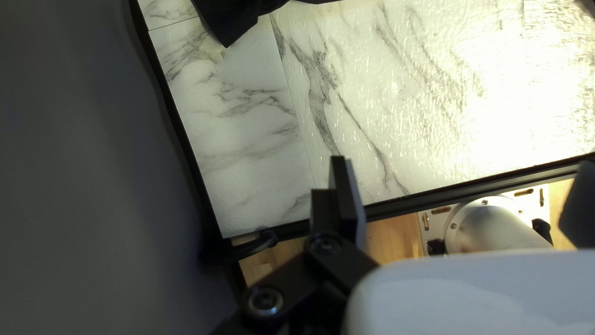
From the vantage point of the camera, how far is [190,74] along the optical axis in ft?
1.697

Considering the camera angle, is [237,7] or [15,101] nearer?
[15,101]

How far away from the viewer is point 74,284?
12.74 inches

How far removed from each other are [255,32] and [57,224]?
12.54 inches

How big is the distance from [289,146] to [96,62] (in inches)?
9.97

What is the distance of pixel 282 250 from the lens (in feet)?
1.975

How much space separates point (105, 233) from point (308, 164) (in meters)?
0.278

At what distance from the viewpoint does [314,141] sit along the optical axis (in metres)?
0.542

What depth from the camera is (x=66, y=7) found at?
0.385 metres

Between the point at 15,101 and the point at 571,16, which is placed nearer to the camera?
the point at 15,101

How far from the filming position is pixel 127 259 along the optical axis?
1.299ft

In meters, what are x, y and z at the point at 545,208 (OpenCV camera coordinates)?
(0.357, 0.060, 0.557)

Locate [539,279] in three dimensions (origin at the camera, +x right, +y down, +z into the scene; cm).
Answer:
(4.8, 2.2, 7.6)

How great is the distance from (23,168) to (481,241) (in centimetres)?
48.5

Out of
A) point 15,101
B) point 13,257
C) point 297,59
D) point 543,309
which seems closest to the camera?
point 543,309

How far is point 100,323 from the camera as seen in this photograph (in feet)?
1.127

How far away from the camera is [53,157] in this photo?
1.082ft

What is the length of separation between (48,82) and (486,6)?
48.8cm

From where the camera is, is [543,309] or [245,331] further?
[245,331]

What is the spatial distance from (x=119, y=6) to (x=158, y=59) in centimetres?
7.3

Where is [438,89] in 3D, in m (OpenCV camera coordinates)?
(0.186, -0.103, 0.516)

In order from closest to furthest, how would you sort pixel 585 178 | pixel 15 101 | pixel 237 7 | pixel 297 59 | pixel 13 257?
pixel 585 178, pixel 13 257, pixel 15 101, pixel 237 7, pixel 297 59

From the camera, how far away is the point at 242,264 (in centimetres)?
61.6
